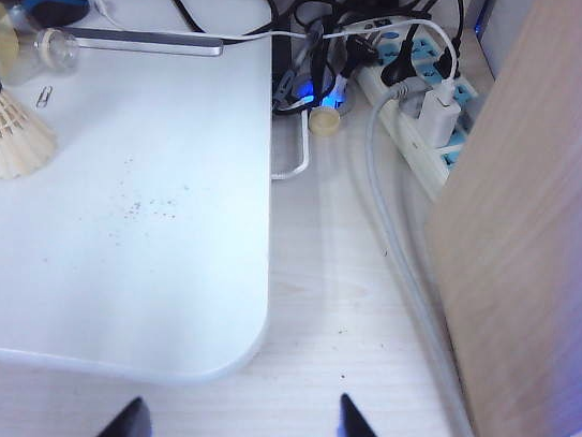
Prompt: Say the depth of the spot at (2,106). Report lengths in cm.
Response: 32.8 centimetres

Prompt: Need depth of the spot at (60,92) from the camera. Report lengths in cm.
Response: 42.8 centimetres

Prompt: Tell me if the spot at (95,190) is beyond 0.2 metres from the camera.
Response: yep

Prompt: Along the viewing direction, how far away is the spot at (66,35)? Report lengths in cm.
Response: 42.1 centimetres

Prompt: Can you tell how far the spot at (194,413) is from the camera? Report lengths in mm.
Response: 330 millimetres

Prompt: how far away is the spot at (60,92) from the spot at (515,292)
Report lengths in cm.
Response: 39.2 centimetres

